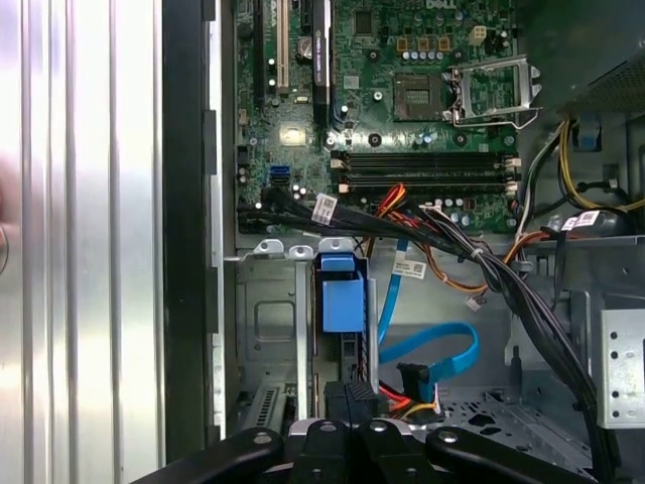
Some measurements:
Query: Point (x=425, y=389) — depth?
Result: 16.0 centimetres.
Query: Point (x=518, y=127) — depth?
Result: 33.1 centimetres.
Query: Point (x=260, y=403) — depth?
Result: 31.3 centimetres.
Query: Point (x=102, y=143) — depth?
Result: 36.0 centimetres.
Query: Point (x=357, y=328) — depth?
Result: 20.4 centimetres.
